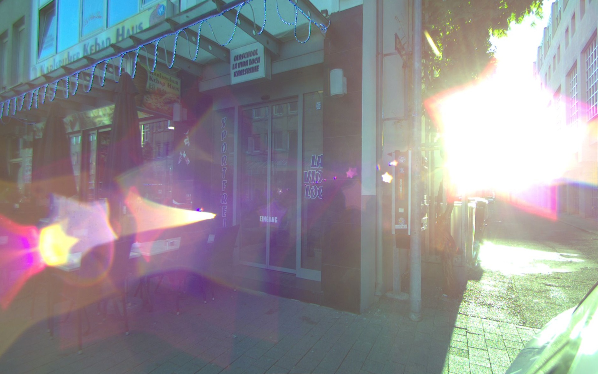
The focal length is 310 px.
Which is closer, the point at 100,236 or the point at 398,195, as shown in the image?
the point at 398,195

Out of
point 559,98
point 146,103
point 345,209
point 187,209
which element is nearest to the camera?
point 345,209

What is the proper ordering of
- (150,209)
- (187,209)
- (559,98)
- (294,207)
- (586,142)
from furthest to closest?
(559,98) → (586,142) → (150,209) → (294,207) → (187,209)

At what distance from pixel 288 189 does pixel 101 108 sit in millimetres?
4524

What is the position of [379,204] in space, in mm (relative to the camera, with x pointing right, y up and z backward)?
(1112, -269, -4063)

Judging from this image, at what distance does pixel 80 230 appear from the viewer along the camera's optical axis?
5236 mm

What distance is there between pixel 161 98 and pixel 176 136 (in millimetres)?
659

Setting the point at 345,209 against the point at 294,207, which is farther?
the point at 294,207

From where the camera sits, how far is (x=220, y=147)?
5533 millimetres

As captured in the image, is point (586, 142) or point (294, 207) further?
point (586, 142)

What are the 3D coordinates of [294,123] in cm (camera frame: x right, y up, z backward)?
(-2, 132, -708)

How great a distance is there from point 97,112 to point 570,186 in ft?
124

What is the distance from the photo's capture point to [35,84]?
246 inches

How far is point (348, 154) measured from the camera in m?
3.75

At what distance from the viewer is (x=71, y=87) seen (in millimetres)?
5481

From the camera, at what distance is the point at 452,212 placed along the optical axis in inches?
221

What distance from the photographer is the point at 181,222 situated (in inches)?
202

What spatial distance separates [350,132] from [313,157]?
2.71 feet

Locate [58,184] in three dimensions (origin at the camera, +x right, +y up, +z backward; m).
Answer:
(-3.61, -0.02, -4.72)

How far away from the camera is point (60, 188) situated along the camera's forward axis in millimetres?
4744

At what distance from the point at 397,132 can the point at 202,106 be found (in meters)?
3.28

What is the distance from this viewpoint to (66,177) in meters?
4.88

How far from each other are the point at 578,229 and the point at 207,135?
56.7ft
